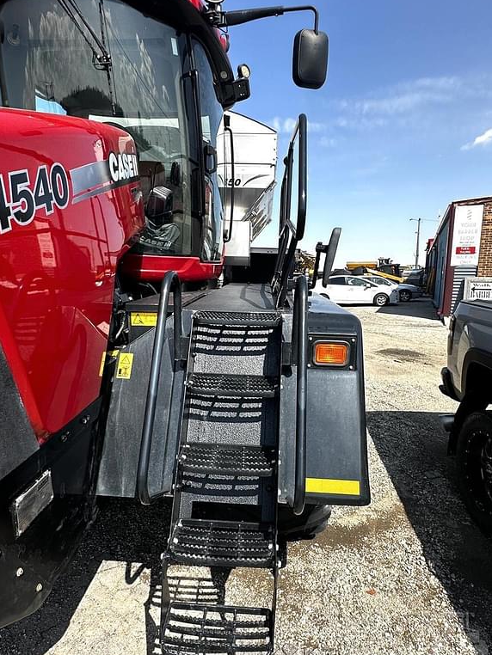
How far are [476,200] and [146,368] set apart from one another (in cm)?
1352

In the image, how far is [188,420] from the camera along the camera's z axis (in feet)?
6.55

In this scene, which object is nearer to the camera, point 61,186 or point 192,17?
point 61,186

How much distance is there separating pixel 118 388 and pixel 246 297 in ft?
4.15

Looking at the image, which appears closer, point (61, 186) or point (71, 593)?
point (61, 186)

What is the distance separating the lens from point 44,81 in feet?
7.78

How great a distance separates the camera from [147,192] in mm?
2630

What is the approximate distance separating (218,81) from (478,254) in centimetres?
1202

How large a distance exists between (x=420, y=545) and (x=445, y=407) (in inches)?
119

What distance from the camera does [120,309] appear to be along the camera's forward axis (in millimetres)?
2154

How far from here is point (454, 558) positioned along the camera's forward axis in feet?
8.13

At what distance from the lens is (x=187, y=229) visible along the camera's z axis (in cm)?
286

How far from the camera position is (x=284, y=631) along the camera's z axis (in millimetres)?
1955

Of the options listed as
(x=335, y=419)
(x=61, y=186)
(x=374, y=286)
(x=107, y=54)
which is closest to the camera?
(x=61, y=186)

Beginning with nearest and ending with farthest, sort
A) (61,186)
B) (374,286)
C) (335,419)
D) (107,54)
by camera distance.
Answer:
(61,186)
(335,419)
(107,54)
(374,286)

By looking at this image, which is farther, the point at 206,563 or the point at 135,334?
the point at 135,334

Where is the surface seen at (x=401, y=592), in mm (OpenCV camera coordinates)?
(853, 1459, 2210)

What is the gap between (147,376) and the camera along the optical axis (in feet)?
6.68

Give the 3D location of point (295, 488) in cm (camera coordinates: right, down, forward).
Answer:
(20, 65, 164)

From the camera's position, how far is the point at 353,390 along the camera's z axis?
1953mm

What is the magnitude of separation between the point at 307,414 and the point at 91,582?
5.06ft

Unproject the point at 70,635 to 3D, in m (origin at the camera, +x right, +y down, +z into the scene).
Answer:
(-0.84, 1.47, 1.91)

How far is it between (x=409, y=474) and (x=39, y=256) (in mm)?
3351
